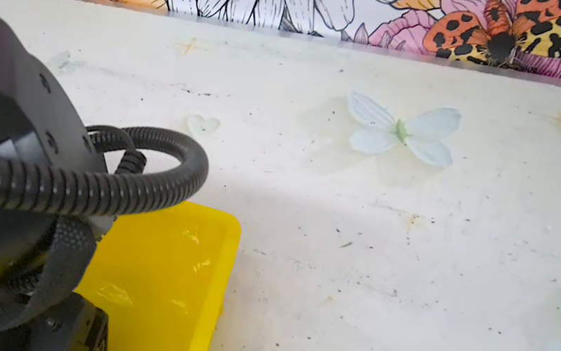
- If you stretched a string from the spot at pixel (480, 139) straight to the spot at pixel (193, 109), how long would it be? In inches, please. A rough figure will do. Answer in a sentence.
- The spot at pixel (480, 139) and the spot at pixel (193, 109) sit about 11 in from each other.
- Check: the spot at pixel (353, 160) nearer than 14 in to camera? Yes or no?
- No.
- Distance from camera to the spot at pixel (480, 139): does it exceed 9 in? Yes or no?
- Yes.
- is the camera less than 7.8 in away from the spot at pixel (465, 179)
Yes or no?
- No.
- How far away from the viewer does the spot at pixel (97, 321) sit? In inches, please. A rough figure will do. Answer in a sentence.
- The spot at pixel (97, 321) appears at a camera distance of 9 in.
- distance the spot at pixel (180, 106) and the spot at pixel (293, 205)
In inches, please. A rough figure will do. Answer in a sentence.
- Taking depth into account, the spot at pixel (180, 106) and the spot at pixel (293, 205) are 7 in apart.
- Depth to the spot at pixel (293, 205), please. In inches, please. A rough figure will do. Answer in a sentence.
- Relative to the camera, the spot at pixel (293, 205) sits at a depth of 16 in.
